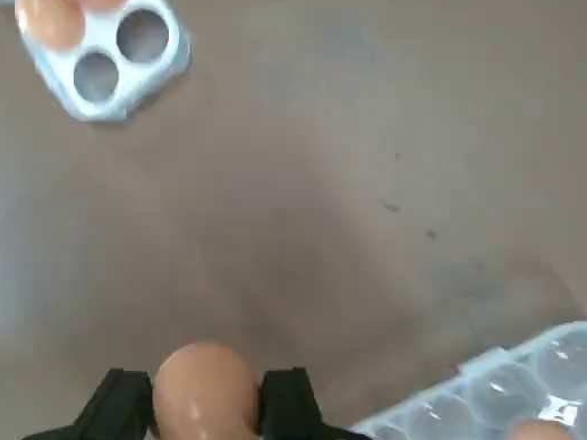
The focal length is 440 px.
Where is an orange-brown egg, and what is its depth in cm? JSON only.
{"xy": [206, 408], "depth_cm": 12.5}
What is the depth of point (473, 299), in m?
0.315
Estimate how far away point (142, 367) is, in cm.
38.5
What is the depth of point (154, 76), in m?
0.313
